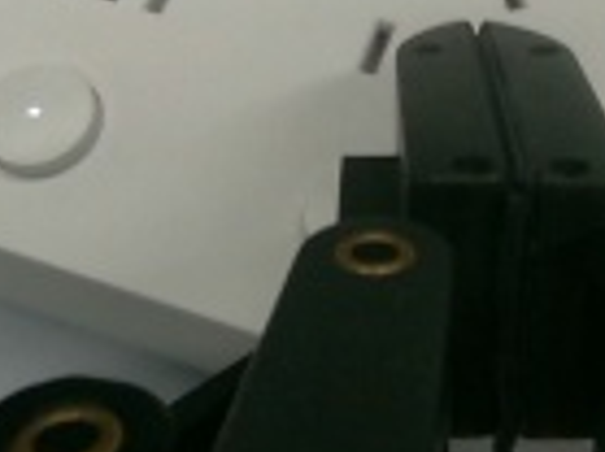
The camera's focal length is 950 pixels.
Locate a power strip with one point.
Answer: I don't see a power strip.
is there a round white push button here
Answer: Yes
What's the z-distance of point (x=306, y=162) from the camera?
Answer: That's 11.9 cm.
